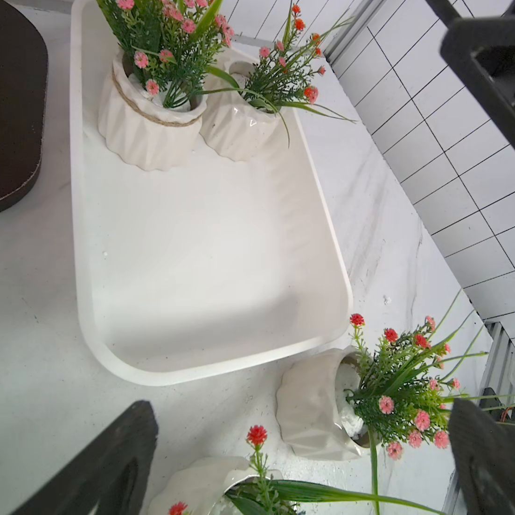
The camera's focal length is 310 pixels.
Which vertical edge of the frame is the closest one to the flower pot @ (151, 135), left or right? left
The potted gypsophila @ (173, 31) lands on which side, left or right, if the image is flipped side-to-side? right
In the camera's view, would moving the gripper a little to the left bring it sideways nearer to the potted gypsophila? yes
